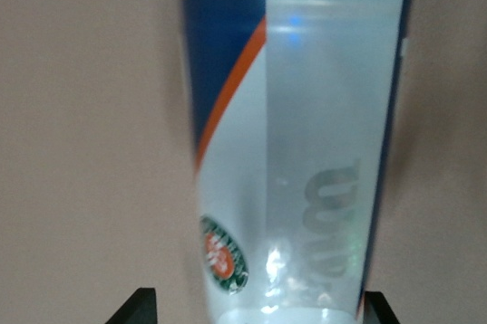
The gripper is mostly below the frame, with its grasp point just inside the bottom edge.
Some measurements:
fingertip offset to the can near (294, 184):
Right by 0.5 inches, then up by 2.6 inches, then back by 2.2 inches.
